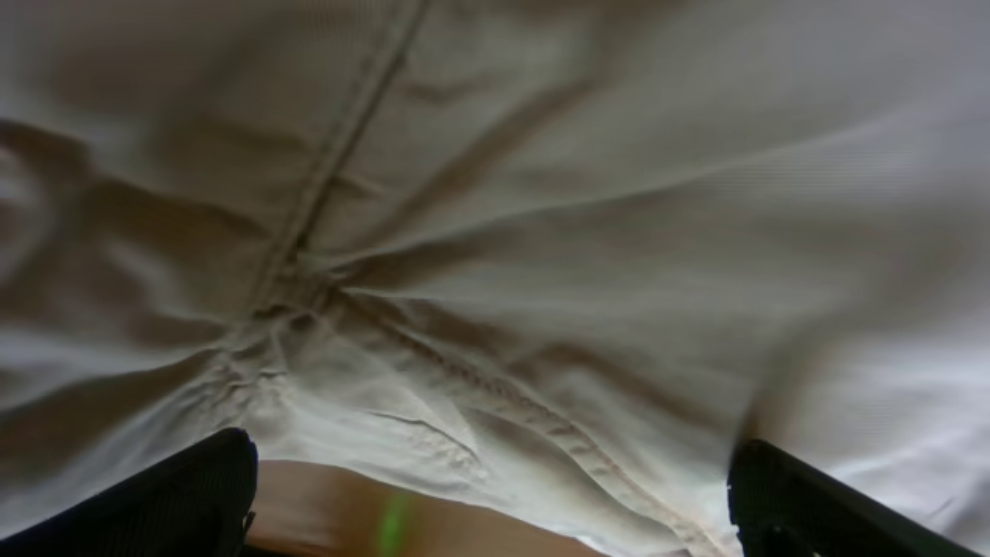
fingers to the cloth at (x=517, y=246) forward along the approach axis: 19 millimeters
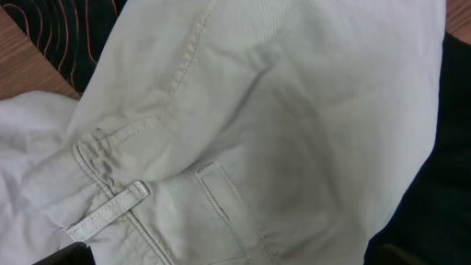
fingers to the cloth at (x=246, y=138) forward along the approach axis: 131 millimeters
